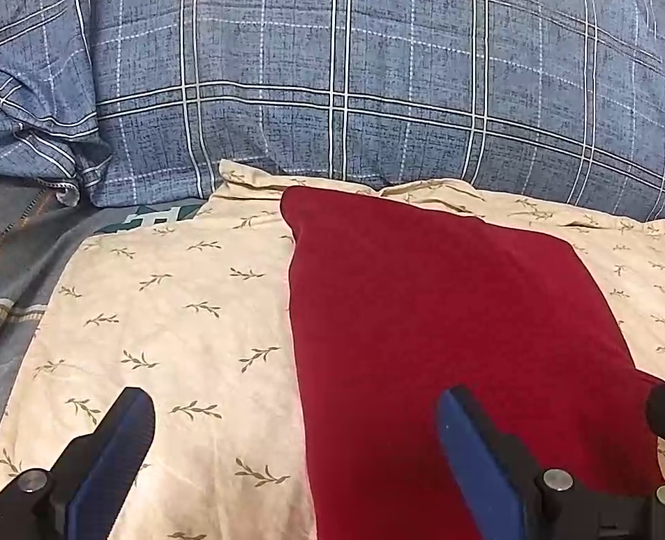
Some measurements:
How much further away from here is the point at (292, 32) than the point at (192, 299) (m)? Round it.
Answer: Approx. 0.09 m.
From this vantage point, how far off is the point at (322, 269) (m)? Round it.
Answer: Approx. 0.25 m.
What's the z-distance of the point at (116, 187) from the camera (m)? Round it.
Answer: Approx. 0.39 m.
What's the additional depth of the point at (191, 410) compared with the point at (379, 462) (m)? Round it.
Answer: Approx. 0.03 m.
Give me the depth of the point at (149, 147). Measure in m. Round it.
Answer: Approx. 0.38 m.
